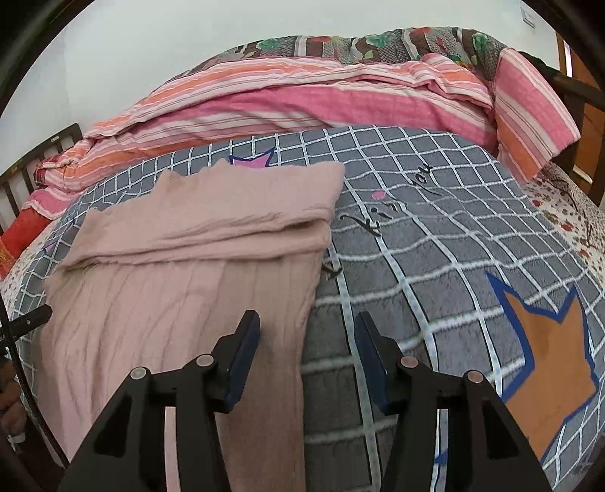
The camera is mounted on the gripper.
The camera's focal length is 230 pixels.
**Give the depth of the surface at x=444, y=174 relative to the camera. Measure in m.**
approximately 0.276 m

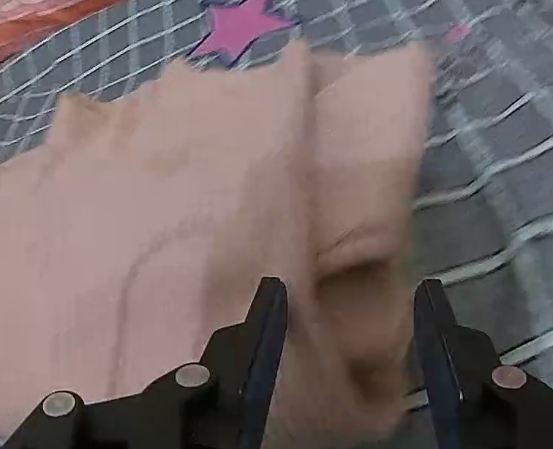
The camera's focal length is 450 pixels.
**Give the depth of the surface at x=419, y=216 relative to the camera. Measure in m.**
approximately 0.175 m

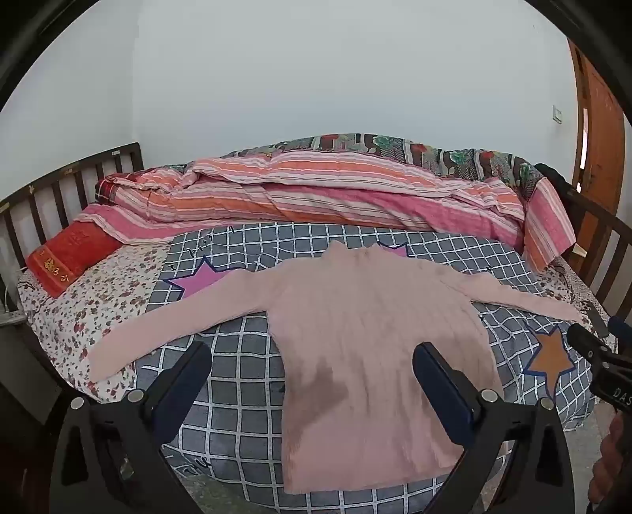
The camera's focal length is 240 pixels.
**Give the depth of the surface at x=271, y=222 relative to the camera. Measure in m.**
approximately 0.670 m

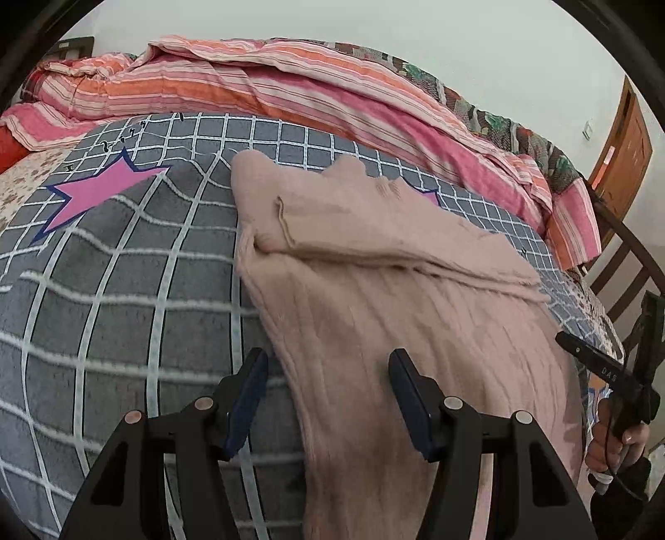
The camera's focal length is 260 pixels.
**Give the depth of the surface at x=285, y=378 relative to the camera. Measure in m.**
approximately 0.115 m

